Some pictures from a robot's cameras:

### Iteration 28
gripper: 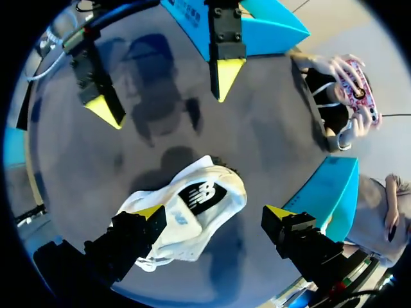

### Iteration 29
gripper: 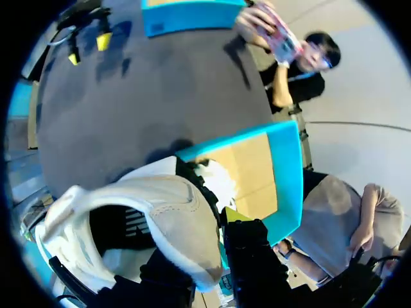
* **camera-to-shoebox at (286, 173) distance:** 39.0 centimetres
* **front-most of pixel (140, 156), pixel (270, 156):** Pixel (140, 156)
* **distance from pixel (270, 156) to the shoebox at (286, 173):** 8.4 centimetres
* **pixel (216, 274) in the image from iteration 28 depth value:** 28.0 centimetres
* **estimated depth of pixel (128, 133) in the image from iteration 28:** 21.6 centimetres
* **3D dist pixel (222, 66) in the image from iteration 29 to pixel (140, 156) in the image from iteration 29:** 36.2 centimetres
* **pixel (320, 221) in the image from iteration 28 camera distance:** 19.9 centimetres
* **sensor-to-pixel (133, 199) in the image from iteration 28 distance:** 20.0 centimetres
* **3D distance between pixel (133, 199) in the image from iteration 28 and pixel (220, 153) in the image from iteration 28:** 18.7 centimetres
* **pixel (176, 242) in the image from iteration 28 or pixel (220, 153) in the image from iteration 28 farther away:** Pixel (220, 153) in the image from iteration 28
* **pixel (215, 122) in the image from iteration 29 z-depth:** 37.8 centimetres
